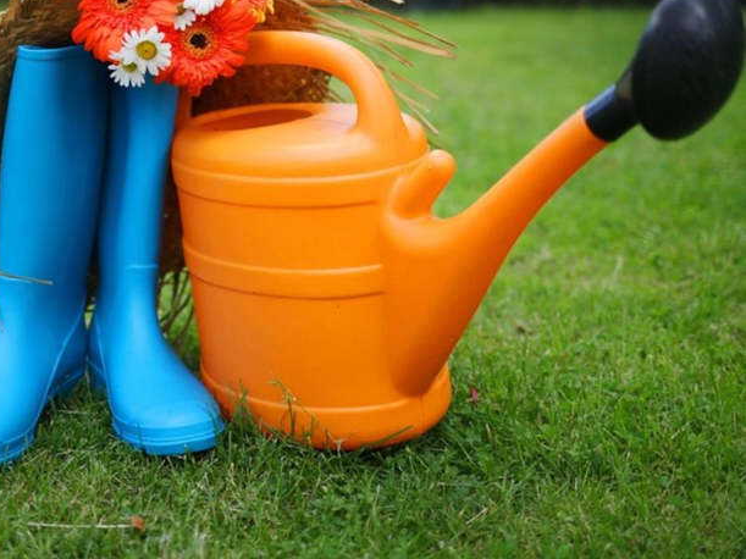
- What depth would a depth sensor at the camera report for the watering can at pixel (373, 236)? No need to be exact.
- 134 centimetres.
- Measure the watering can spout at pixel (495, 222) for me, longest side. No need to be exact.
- 39 centimetres.
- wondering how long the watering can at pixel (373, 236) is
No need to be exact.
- 54 centimetres.
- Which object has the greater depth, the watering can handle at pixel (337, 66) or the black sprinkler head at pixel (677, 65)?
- The watering can handle.
